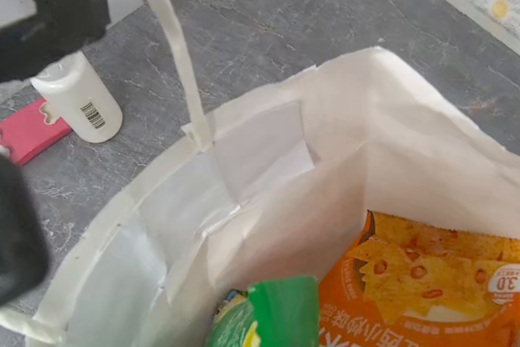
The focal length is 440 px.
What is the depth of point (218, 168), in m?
0.164
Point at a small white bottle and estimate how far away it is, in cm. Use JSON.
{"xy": [76, 94], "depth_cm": 38.5}
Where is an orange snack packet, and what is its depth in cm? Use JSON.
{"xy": [428, 299], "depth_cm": 19.5}
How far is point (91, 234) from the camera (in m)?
0.146
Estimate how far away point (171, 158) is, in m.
0.156
